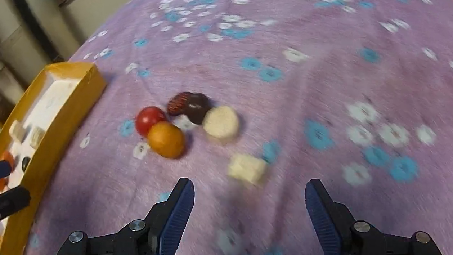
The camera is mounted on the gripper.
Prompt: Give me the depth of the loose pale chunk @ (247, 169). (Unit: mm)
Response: 142

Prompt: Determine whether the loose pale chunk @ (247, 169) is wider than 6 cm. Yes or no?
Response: No.

